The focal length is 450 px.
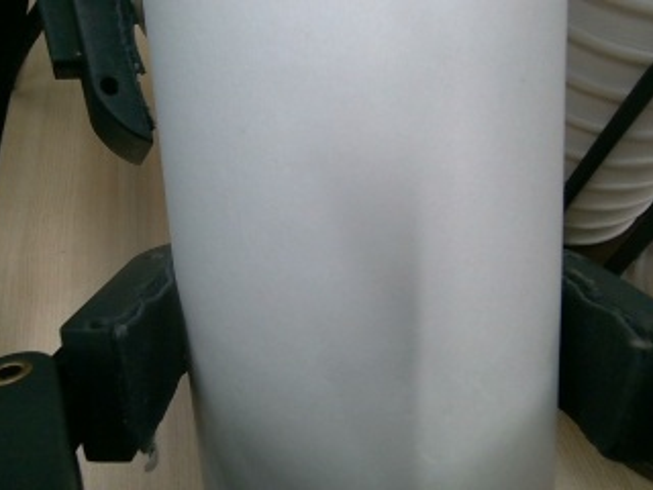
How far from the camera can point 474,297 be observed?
0.203 feet

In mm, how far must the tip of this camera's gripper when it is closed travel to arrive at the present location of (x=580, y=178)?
115

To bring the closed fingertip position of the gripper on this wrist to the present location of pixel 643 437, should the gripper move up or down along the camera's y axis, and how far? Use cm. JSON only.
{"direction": "down", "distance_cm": 2.3}

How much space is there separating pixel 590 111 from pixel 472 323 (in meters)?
0.133

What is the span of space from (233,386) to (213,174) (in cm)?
3.3

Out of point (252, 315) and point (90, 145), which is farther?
point (90, 145)

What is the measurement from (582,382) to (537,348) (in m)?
0.013

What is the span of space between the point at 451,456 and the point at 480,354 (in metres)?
0.016

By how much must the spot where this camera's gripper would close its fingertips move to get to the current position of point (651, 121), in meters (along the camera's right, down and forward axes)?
(0.104, -0.048, 0.039)

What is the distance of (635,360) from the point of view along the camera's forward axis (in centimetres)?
6.4

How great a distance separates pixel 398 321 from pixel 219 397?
3.3 cm

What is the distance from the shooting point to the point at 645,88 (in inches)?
5.35

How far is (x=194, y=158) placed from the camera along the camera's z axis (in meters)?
0.065

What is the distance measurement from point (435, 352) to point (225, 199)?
0.036 meters

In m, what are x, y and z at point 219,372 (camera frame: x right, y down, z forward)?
(-0.017, 0.021, 0.071)

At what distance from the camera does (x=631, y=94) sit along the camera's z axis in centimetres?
14.1

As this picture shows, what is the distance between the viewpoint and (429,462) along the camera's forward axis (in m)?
0.064

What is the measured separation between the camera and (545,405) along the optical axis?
0.073m

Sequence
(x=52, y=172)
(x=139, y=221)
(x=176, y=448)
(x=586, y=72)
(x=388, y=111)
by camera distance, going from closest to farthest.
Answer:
(x=388, y=111), (x=586, y=72), (x=176, y=448), (x=139, y=221), (x=52, y=172)

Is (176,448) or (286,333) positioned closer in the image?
(286,333)

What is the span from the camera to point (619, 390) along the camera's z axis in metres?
0.066

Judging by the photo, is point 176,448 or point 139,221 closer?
point 176,448

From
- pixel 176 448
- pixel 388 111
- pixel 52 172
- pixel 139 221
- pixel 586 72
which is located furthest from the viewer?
pixel 52 172

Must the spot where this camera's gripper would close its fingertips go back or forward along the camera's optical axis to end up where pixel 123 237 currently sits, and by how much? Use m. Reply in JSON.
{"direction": "forward", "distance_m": 0.131}

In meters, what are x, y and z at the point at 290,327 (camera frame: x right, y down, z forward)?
(-0.005, 0.012, 0.063)

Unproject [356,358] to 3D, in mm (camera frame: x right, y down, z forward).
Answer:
(4, 16, 62)

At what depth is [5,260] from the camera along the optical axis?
238 mm
